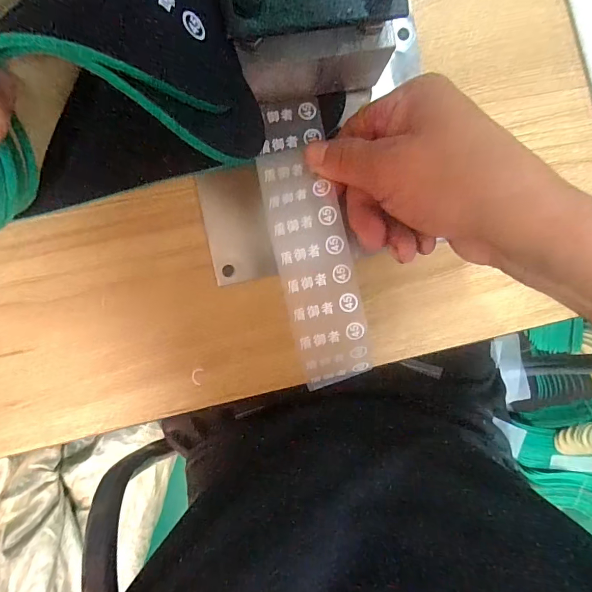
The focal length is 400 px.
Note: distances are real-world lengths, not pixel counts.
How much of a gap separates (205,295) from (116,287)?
0.05 metres

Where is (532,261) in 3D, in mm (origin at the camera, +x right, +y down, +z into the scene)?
(100, -15, 168)

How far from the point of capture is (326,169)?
212mm

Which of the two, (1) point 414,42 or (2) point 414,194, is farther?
(1) point 414,42

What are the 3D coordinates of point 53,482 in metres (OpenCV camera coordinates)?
(-0.443, 0.341, 0.725)

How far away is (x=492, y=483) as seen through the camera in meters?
0.29

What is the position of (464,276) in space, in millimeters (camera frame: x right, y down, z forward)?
(104, -12, 245)

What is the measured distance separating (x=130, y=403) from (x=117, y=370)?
21mm

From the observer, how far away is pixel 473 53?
9.49 inches

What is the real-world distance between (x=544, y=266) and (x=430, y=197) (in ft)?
0.18

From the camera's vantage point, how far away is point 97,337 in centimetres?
23.1

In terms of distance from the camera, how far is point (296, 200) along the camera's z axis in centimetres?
22.1

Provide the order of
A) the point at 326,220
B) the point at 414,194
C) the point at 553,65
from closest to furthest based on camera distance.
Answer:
the point at 414,194, the point at 326,220, the point at 553,65

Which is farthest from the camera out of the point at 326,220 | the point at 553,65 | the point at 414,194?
the point at 553,65

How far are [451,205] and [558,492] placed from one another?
113.1 cm

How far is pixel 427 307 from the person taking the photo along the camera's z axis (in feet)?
0.80

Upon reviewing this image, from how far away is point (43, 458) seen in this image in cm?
70.2

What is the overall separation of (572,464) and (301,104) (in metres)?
1.11

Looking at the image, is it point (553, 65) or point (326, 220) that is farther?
point (553, 65)

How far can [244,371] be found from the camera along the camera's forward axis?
0.773ft

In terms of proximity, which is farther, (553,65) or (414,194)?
(553,65)

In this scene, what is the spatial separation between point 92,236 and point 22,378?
0.299ft

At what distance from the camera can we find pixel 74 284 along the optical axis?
0.23 m
